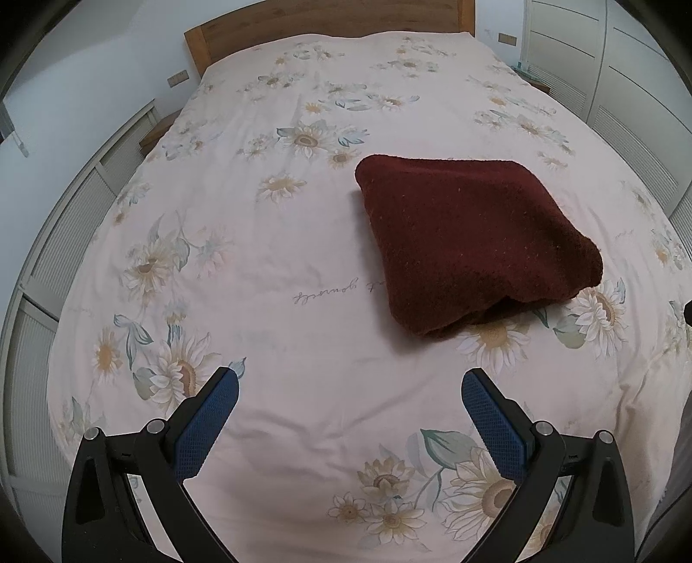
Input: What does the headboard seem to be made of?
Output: The headboard seems to be made of brown wood.
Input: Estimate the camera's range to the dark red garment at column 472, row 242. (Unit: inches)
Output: 9.0
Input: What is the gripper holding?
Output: Nothing; its jaws are open and empty.
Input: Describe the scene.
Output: A wide-angle view looks across a bed with a pale, flower-patterned cover and a wooden headboard. A folded or bunched dark red cloth item lies on the bed, right of center. Two black gripper fingers with blue pads reach in from the bottom, and pale louvered cabinet doors stand on both sides of the room.
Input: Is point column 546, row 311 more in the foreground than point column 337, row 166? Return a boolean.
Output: True
